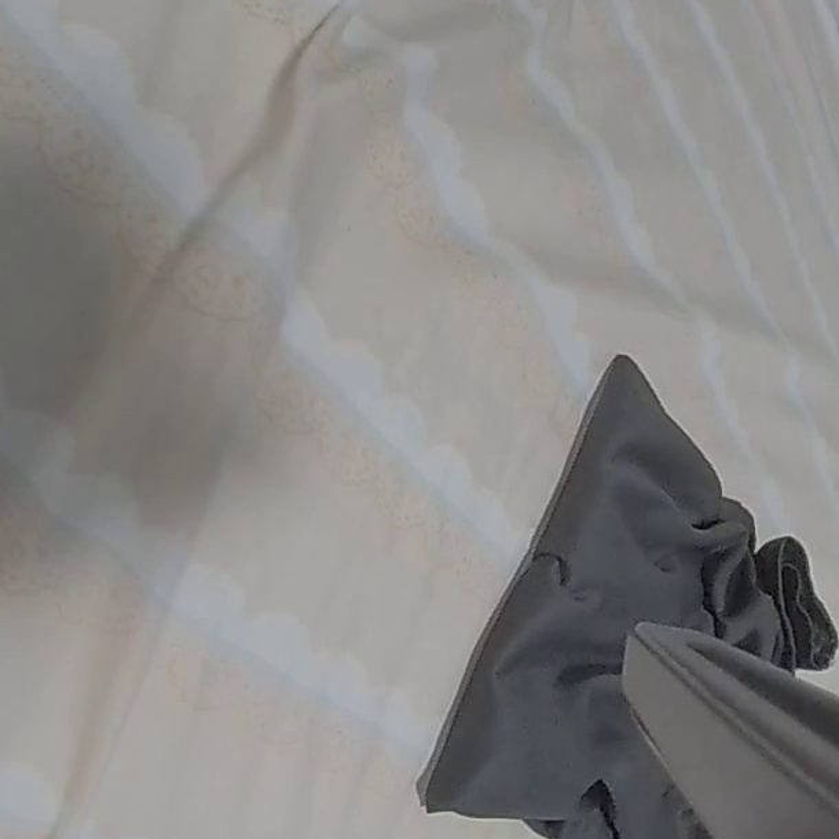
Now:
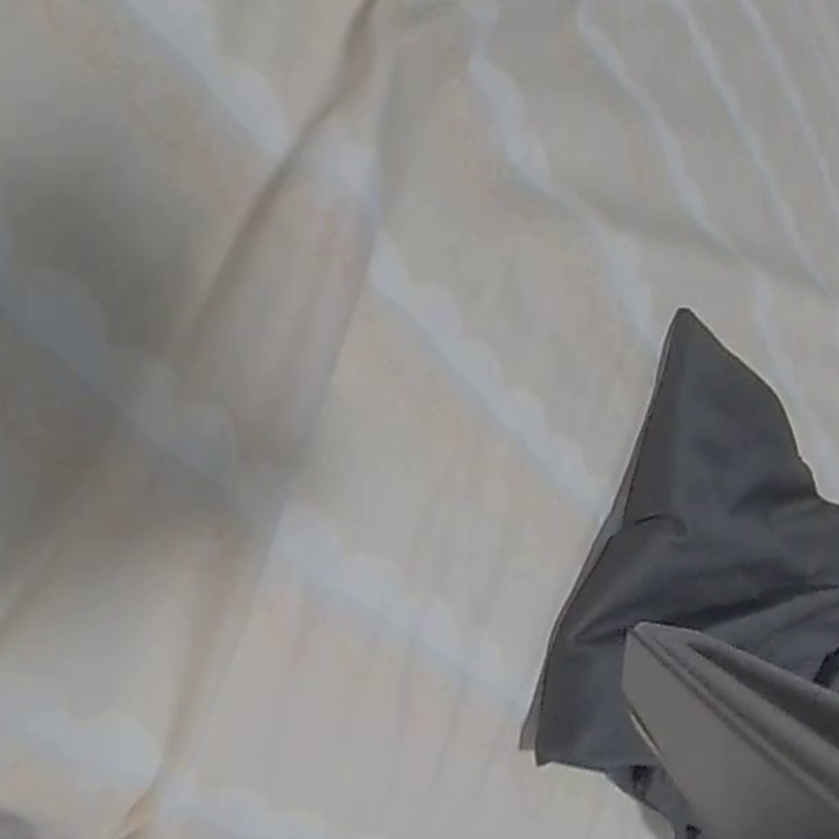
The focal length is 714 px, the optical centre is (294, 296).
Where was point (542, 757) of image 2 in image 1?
[432, 808]
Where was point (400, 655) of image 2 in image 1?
[307, 708]
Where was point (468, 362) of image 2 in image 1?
[387, 420]
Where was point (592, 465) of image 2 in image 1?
[516, 518]
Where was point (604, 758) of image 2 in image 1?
[502, 808]
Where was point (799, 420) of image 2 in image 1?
[737, 465]
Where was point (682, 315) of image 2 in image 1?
[619, 362]
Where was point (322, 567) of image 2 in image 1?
[226, 624]
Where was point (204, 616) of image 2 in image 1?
[103, 671]
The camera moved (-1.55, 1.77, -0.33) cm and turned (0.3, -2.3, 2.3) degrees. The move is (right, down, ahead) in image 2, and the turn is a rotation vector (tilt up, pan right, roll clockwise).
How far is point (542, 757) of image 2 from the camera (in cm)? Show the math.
In image 1: (432, 808)
Lens distortion: too large to triangulate
Estimated depth ≈ 22.5 cm
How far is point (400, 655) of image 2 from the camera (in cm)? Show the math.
In image 1: (307, 708)
Lens distortion: too large to triangulate
Estimated depth ≈ 20.6 cm
